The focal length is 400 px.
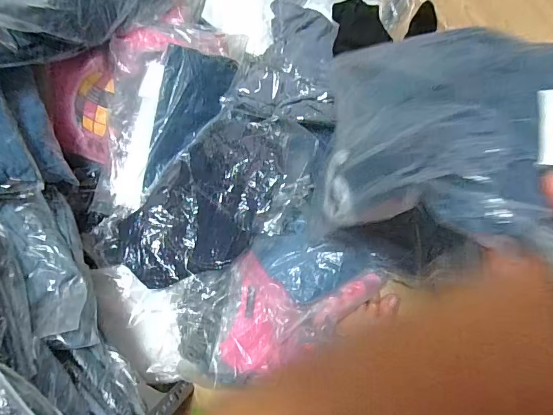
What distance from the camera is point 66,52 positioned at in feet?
1.756

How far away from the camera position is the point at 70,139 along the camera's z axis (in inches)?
23.81

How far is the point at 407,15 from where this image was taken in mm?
651

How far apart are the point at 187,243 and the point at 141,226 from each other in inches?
2.74

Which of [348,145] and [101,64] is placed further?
[101,64]

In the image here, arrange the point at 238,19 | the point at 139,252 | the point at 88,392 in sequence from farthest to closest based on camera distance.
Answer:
the point at 238,19 > the point at 139,252 > the point at 88,392

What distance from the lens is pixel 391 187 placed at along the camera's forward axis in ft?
1.184

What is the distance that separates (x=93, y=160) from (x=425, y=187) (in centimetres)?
51.0

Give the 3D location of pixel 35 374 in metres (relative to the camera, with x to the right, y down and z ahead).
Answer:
(-0.247, 0.171, 0.378)

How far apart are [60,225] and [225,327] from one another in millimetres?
267

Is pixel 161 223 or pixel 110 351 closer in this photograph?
pixel 110 351

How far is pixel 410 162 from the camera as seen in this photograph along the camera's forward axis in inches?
13.88

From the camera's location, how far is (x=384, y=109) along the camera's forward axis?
426 mm

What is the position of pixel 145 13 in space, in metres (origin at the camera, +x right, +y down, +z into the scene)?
(-0.190, -0.275, 0.591)

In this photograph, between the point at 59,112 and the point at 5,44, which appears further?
the point at 59,112

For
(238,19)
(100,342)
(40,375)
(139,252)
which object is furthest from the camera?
(238,19)

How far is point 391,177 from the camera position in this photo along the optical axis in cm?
36.5

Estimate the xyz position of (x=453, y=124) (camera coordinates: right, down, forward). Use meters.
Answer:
(0.141, -0.065, 0.341)

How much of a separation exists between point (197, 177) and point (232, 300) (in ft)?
0.614

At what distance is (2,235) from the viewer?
0.445 meters

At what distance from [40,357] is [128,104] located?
14.44 inches

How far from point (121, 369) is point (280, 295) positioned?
0.233 metres

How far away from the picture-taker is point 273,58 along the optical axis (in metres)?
0.594
